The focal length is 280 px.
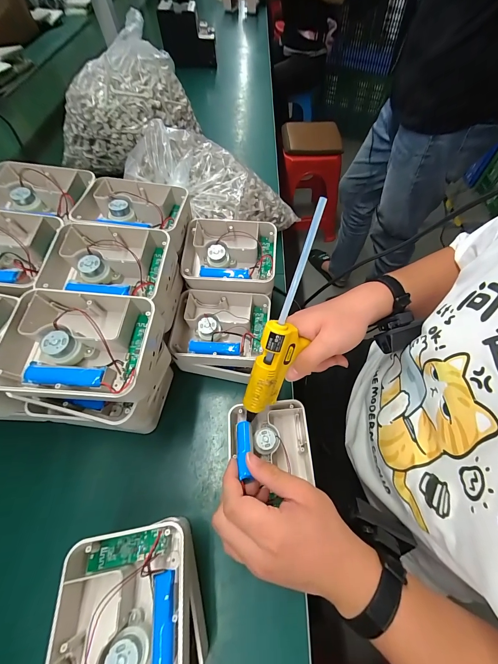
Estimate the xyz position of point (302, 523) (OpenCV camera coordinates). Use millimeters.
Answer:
(52, 173, 257)

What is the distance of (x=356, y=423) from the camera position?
43.9 cm

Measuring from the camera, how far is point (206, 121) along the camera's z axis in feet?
4.166

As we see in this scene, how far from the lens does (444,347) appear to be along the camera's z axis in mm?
264

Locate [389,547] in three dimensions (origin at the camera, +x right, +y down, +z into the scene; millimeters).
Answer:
(149, 223, 286)

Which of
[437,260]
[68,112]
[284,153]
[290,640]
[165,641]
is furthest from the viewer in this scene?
[284,153]

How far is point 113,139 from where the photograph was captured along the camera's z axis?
0.572m

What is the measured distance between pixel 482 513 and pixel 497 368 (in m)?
0.115

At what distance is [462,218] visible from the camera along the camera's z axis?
159.9 centimetres

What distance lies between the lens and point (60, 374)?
27.7cm

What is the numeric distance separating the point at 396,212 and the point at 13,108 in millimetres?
1329

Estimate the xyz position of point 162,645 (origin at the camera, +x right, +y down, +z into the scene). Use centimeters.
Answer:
(-6.5, 24.7, 24.2)

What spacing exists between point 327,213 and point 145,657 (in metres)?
1.610

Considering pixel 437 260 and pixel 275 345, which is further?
pixel 437 260

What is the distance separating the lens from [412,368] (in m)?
0.327

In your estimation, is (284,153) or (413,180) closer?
(413,180)

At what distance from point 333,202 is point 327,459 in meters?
1.351

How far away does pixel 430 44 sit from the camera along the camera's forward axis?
1.536ft

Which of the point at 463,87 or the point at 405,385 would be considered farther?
the point at 463,87

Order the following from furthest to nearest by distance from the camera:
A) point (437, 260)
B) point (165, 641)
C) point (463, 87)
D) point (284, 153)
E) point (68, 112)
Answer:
1. point (284, 153)
2. point (68, 112)
3. point (463, 87)
4. point (437, 260)
5. point (165, 641)

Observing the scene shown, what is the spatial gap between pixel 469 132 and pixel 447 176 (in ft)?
0.321

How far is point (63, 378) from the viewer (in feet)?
0.904

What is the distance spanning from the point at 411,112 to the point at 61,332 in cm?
74.5
